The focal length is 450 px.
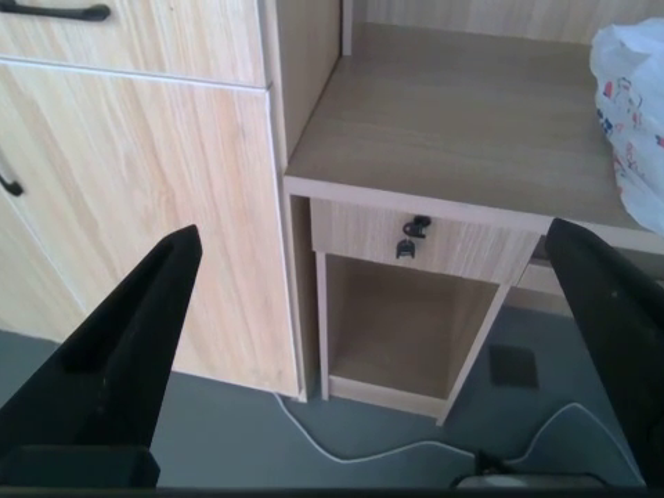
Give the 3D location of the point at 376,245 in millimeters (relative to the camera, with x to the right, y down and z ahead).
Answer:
(62, -3, 612)

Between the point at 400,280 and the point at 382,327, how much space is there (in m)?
0.142

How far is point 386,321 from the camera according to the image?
1059 mm

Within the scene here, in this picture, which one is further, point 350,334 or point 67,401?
point 350,334

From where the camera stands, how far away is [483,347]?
113.7cm

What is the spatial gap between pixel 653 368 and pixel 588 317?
0.97 inches

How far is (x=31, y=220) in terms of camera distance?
0.705 metres

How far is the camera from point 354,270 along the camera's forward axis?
113.8 centimetres

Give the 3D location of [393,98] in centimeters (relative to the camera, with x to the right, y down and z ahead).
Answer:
(9.1, -21.8, 66.3)

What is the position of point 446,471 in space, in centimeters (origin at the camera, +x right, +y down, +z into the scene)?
(24.8, 48.3, 96.4)

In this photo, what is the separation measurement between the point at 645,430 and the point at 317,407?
1.023 m

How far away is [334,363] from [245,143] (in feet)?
2.015

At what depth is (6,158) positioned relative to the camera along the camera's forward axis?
2.015 feet

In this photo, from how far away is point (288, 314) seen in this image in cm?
75.7

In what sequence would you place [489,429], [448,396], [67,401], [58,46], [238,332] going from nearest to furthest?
[67,401], [58,46], [238,332], [448,396], [489,429]

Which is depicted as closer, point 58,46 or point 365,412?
point 58,46

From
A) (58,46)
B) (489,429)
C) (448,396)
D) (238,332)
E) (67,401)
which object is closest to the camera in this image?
(67,401)

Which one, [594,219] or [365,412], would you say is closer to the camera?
[594,219]

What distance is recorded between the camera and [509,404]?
3.445 feet

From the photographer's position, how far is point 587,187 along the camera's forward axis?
54.3cm

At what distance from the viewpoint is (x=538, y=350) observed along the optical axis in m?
1.132

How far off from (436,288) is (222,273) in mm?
596

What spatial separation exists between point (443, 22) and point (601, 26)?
0.260m
